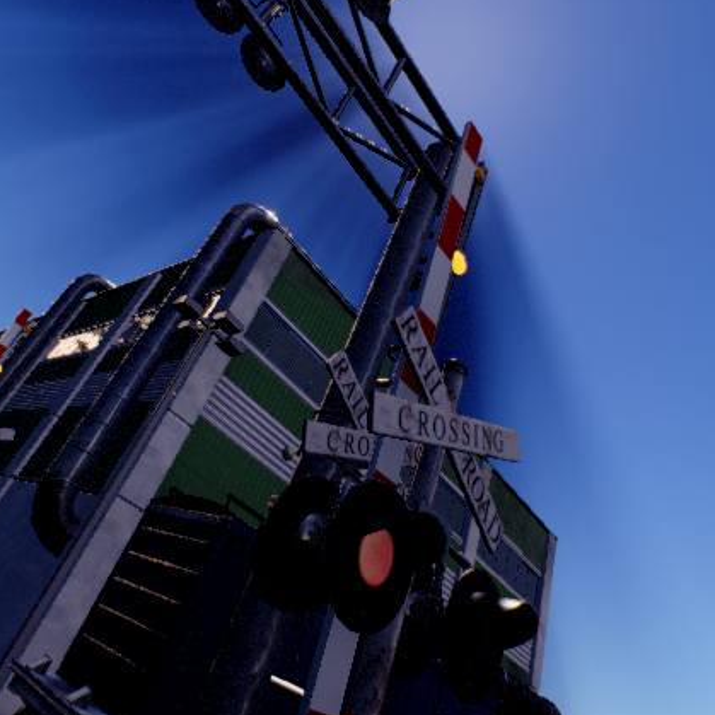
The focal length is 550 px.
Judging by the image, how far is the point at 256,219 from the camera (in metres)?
19.3

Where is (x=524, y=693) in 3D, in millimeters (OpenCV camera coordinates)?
(6867, 13900, 25645)

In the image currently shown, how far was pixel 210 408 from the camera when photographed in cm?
1634

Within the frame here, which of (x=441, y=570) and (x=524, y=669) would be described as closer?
(x=441, y=570)

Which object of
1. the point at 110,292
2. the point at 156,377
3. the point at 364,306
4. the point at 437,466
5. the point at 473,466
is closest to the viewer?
the point at 437,466

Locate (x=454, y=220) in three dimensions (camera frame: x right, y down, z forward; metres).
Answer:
(0.84, -1.21, 4.74)

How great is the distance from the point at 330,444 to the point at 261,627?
4.61 feet

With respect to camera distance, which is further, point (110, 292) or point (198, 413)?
point (110, 292)

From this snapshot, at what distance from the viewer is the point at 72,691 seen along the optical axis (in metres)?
9.72

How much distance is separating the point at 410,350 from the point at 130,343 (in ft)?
63.1

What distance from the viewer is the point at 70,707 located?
27.8 ft

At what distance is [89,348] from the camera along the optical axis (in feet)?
78.2

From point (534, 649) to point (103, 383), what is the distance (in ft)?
80.8

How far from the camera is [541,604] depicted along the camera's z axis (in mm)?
31026

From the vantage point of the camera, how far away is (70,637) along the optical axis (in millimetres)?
12785

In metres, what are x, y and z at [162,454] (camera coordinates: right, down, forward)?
(-5.31, 2.57, 14.82)

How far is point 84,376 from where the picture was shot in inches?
827

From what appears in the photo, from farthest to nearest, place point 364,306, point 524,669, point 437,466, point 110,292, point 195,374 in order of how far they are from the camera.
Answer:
1. point 524,669
2. point 110,292
3. point 195,374
4. point 364,306
5. point 437,466

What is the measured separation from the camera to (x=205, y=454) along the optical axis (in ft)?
52.9

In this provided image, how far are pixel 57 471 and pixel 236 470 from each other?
5072mm

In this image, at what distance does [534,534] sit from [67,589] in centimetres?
2533

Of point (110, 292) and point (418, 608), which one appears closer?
point (418, 608)

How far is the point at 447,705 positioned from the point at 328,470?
1308 centimetres
